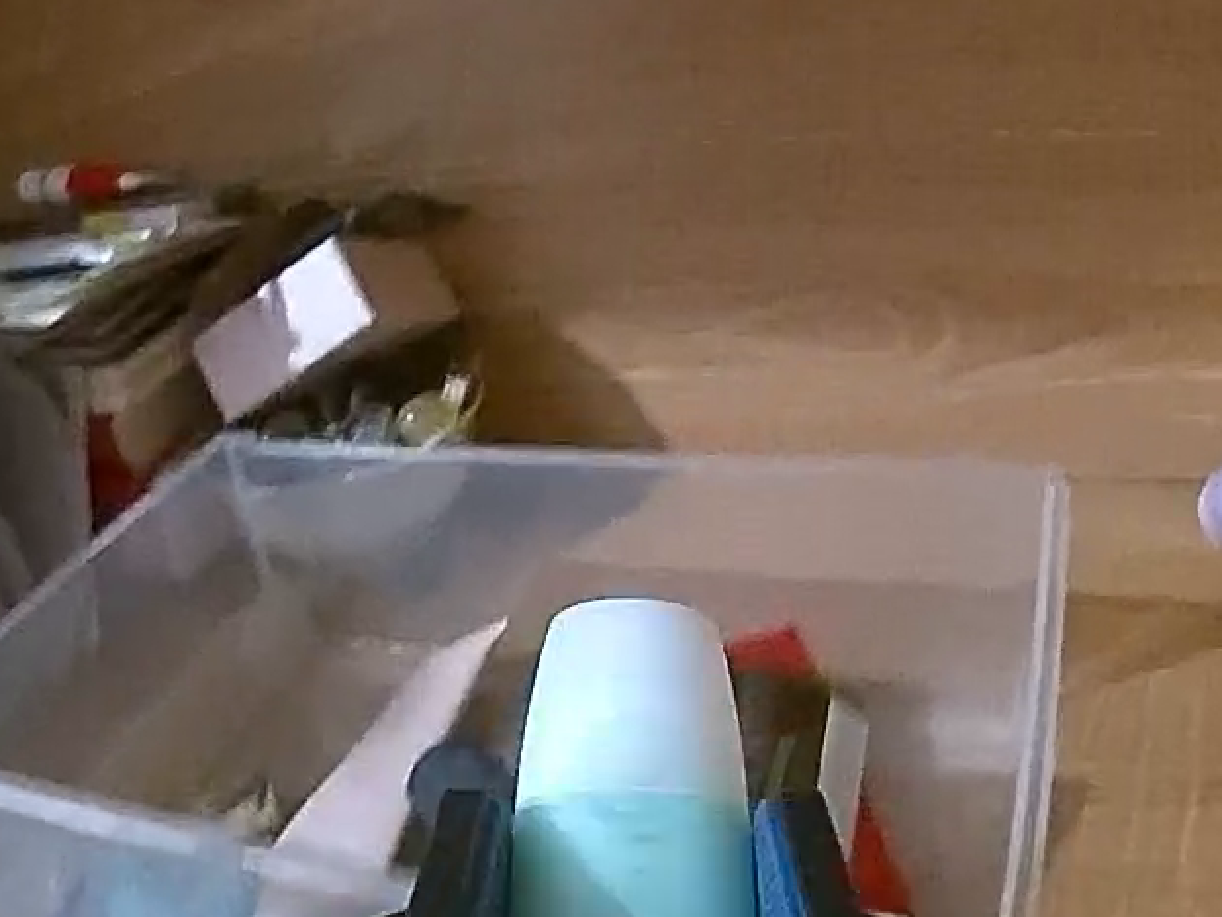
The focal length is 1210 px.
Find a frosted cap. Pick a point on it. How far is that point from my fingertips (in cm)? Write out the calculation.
Where the fingertips would meet: pixel (630, 866), depth ~ 12.9 cm
Frosted cap: pixel (635, 714), depth ~ 12.8 cm
Forward = object depth - fingertip depth = 12.8 - 12.9 = -0.1 cm
Right of the fingertips ~ 0.1 cm
Down from the fingertips ~ -1.7 cm
Straight-line distance = sqrt(forward**2 + right**2 + down**2) = sqrt((-0.1)**2 + 0.1**2 + (-1.7)**2) = 1.7 cm
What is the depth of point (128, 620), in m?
0.332
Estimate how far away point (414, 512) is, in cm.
36.0
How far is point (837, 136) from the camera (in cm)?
39.0
